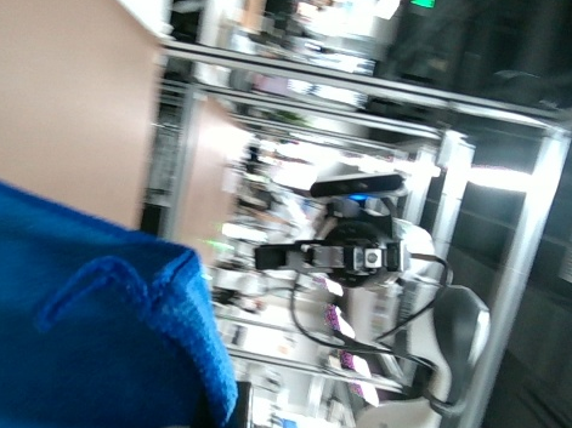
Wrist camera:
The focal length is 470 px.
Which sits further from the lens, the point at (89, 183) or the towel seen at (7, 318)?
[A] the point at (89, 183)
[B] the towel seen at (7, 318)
A
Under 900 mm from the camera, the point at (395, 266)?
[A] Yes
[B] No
A
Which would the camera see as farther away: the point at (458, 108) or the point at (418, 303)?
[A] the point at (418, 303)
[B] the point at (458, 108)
B
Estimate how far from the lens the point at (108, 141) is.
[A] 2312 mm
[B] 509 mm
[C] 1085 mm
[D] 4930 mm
C
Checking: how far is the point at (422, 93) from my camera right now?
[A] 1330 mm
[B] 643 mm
A
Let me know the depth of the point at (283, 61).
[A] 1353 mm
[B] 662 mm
A
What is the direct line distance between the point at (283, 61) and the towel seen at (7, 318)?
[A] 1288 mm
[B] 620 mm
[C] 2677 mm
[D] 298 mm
A
